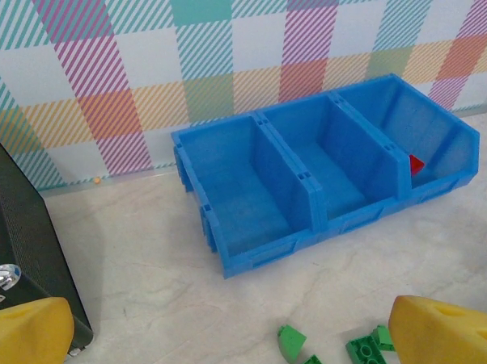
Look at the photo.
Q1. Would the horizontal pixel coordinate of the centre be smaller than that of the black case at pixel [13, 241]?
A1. no

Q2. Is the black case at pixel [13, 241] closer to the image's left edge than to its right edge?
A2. yes

